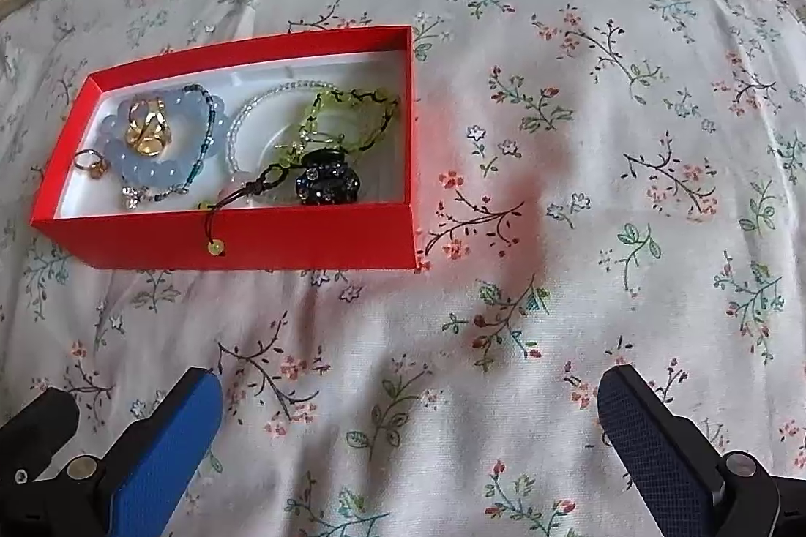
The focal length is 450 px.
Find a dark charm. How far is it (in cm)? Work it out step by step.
Pixel: (326, 181)
Edge pixels: (297, 176), (358, 176)
Apparent size = 358 - 297 = 61 px
Real size ≈ 2.3 cm
Depth = focal length × real size / apparent size = 450 × 2.3 / 61 = 17.0 cm
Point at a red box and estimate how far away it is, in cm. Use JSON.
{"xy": [362, 233], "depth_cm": 16.4}
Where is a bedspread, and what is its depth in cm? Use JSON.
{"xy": [700, 161], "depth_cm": 20.3}
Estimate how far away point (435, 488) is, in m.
0.157
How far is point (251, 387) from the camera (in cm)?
17.8
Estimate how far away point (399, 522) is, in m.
0.152
